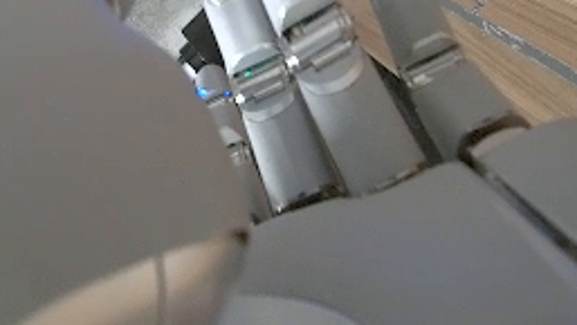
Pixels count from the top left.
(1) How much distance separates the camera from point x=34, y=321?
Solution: 4.4 cm
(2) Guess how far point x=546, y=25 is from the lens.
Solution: 34.0 cm
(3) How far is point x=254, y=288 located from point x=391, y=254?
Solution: 1.8 cm
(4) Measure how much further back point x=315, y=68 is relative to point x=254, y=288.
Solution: 4.4 cm
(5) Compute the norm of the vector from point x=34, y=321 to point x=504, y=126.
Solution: 8.8 cm
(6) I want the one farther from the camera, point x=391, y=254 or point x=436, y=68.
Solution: point x=436, y=68
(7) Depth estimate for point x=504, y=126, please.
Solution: 10.2 cm
